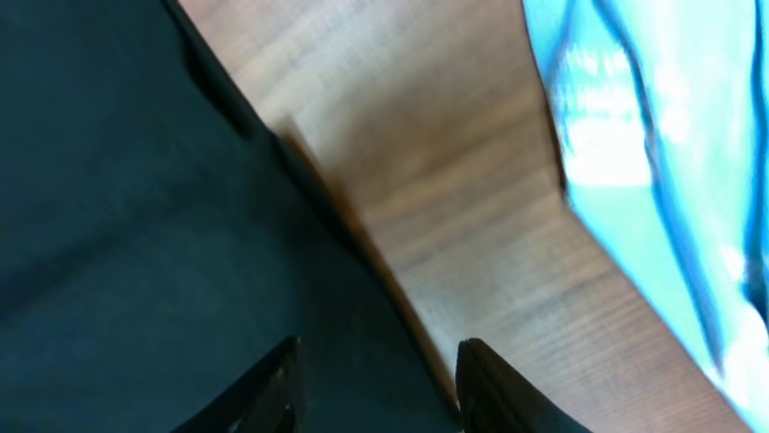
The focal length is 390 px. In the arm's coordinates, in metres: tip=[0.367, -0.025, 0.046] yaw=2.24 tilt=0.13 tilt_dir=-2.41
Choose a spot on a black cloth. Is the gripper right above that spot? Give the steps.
Black cloth: at (177, 262)
Going straight down, the gripper lands at: (382, 265)
Offset right in the picture ≈ -0.080 m
Offset up in the picture ≈ -0.002 m
Picture right, in the arm's axes = (cos(yaw), sin(yaw)) = (cos(2.24), sin(2.24)) = (-0.620, 0.784)
Picture up, in the arm's axes = (-sin(yaw), cos(yaw)) = (-0.784, -0.620)
Move = offset right · picture right + offset up · picture up = -0.080 · (-0.620, 0.784) + (-0.002) · (-0.784, -0.620) = (0.051, -0.061) m
Goal = tip + move = (0.367, -0.025) + (0.051, -0.061) = (0.418, -0.086) m
Length of the move = √(0.051² + (-0.061)²) = 0.080 m
Lined up (within 0.02 m)? 0.080 ≥ 0.02, so no
